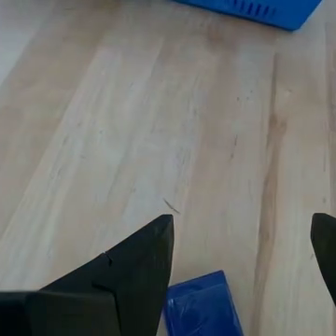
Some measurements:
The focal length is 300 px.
> What left-right and up-down translation of the end effector aligns it with the block at (203, 303), leaving depth alone? Tell me briefly.
Move 1.5 cm to the left and 5.4 cm down.
> How far is the block at (203, 303) in front of your fingers, counting only the gripper's forward direction? Tell me briefly.
Approximately 1.8 cm.
